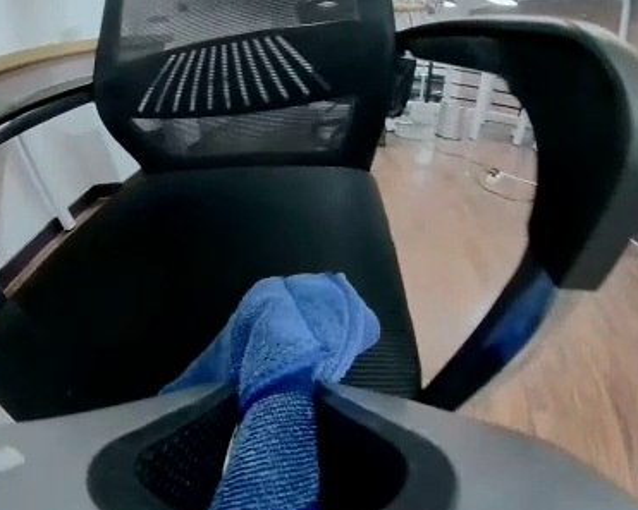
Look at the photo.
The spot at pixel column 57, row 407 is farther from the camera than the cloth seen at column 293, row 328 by 3 centimetres.
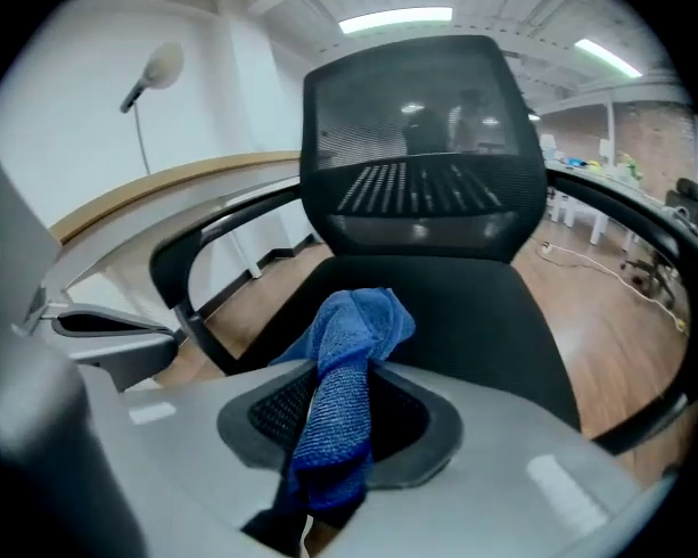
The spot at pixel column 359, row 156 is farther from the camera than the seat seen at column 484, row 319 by 8 centimetres.
